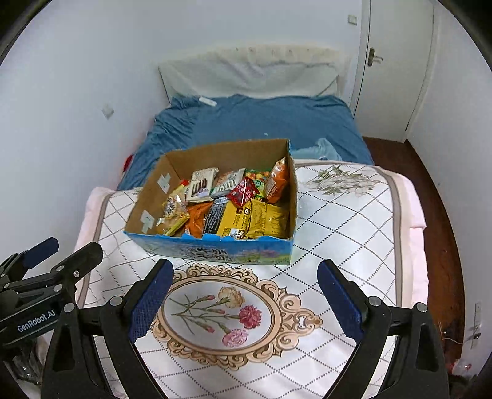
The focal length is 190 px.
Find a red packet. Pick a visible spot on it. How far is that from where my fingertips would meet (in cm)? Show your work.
Where the fingertips would meet: pixel (247, 260), depth ~ 12.9 cm
Red packet: pixel (245, 190), depth ~ 42.2 cm
Forward = object depth - fingertip depth = 42.2 - 12.9 = 29.3 cm
Right of the fingertips ~ -0.3 cm
Down from the fingertips ~ -7.5 cm
Distance = sqrt(forward**2 + right**2 + down**2) = sqrt(29.3**2 + (-0.3)**2 + (-7.5)**2) = 30.2 cm
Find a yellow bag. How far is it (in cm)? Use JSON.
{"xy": [269, 219], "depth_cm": 38.8}
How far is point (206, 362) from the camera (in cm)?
26.6
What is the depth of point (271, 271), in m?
0.37
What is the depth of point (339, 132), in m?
1.02
